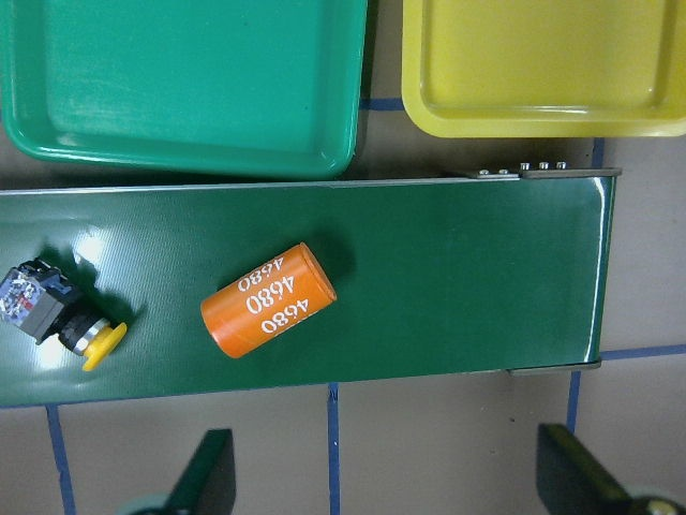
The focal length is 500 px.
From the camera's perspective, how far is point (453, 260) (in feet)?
1.205

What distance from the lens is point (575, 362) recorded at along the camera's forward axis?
0.399 metres

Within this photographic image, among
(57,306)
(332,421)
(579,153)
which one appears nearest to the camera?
(57,306)

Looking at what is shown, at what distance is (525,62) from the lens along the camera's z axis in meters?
0.405

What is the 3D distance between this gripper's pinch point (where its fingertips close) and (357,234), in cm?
20.9

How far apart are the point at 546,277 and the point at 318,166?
0.194m

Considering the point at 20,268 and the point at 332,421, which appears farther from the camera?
the point at 332,421

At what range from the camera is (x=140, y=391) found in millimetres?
362

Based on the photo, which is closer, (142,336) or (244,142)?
(142,336)

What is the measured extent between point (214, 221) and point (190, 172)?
0.193 ft

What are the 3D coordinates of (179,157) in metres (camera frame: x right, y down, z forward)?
(-0.127, -0.073, 0.372)

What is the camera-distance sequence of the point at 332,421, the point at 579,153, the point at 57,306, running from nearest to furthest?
the point at 57,306 < the point at 579,153 < the point at 332,421

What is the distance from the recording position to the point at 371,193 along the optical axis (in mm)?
349

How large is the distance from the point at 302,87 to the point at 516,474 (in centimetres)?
42.5

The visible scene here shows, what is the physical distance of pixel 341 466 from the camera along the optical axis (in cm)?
47.5

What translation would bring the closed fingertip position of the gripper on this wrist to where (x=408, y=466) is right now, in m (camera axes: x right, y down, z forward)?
(0.047, 0.147, 0.324)

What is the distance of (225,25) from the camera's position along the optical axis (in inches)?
14.67

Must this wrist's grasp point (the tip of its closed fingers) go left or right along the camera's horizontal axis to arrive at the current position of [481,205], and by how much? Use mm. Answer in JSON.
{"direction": "right", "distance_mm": 85}

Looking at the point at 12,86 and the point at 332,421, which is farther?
the point at 332,421

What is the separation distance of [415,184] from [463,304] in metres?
0.099

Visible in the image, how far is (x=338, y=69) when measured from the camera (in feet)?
1.240

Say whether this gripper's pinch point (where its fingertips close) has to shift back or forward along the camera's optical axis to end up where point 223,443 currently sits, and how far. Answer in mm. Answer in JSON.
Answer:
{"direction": "back", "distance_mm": 26}

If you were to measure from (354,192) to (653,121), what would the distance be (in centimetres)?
25.5

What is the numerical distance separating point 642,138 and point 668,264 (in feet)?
0.405

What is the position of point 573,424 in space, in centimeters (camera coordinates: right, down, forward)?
(22.6, 17.1, 49.7)

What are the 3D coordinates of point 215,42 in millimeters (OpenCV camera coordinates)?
(-101, -160, 375)

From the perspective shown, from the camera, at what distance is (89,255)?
33.6 centimetres
